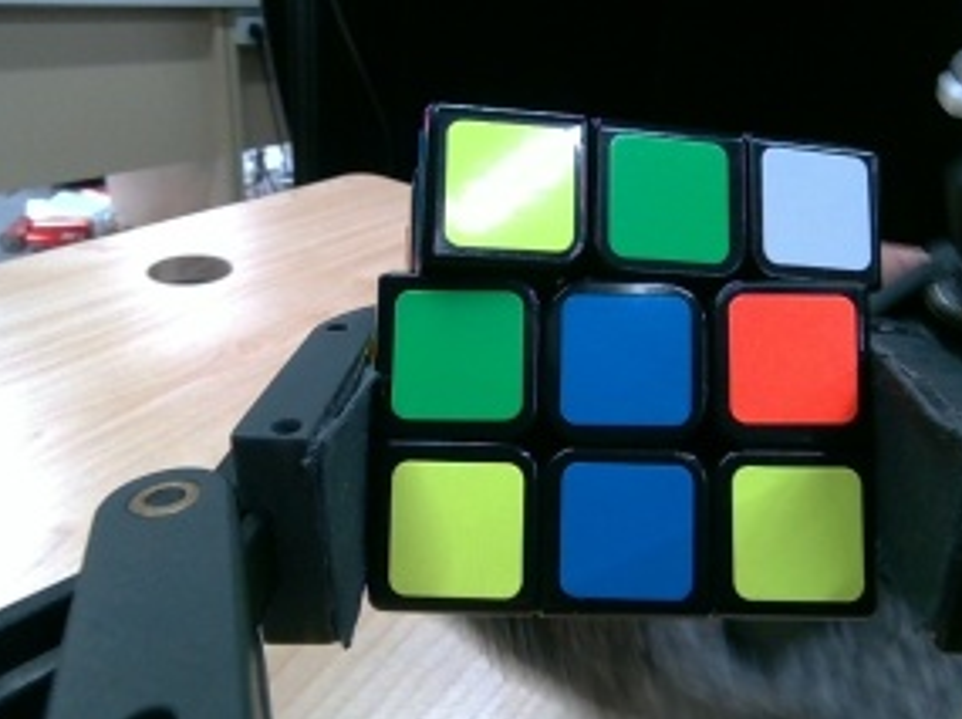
Q1. Can I get the width of the colour cube? Answer in mm.
A1. 61 mm

Q2. Checking: how far is the colour cube from my camera right now? Answer in mm.
A2. 90 mm

